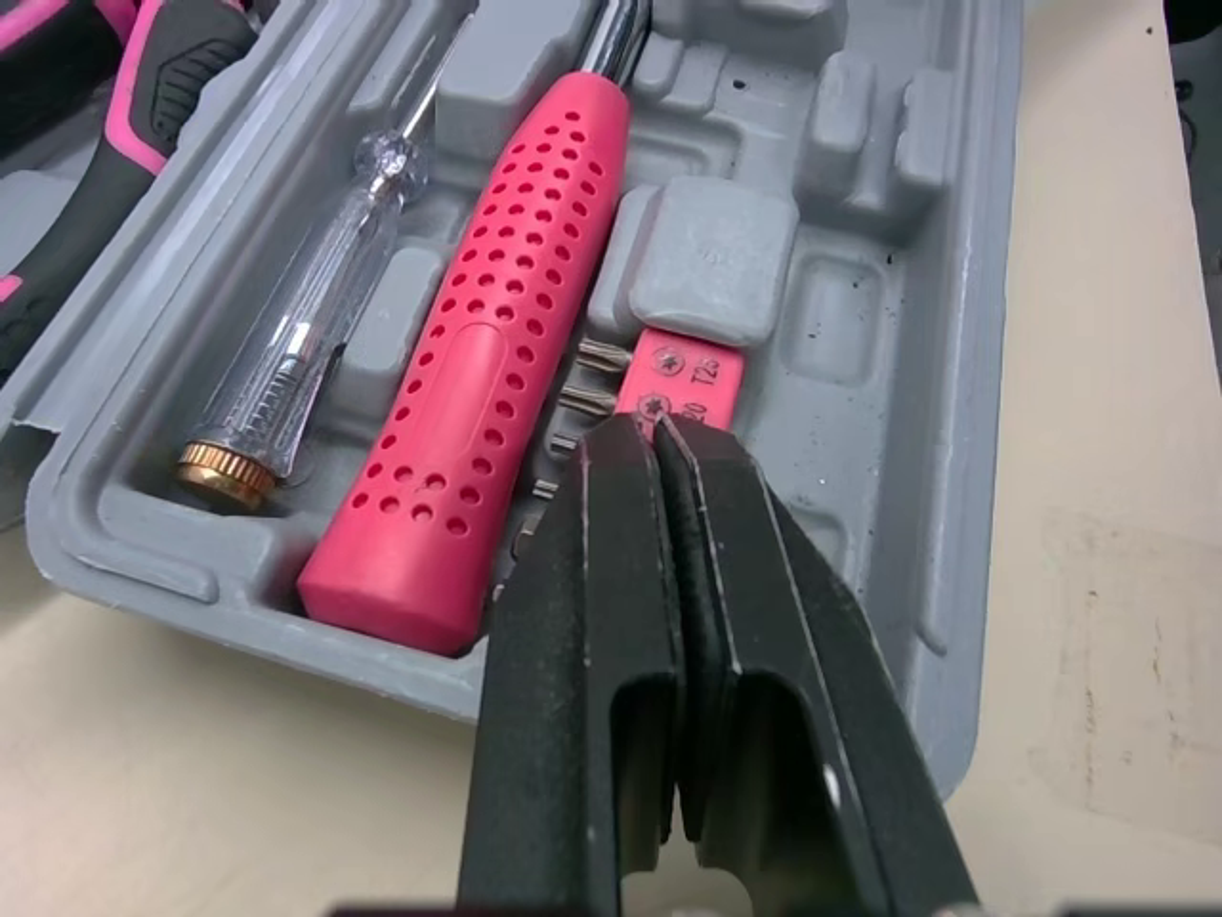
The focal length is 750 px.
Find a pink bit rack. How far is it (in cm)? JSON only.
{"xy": [692, 381], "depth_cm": 10.9}
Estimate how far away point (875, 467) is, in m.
0.113
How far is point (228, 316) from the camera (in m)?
0.114
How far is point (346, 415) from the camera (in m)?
0.118
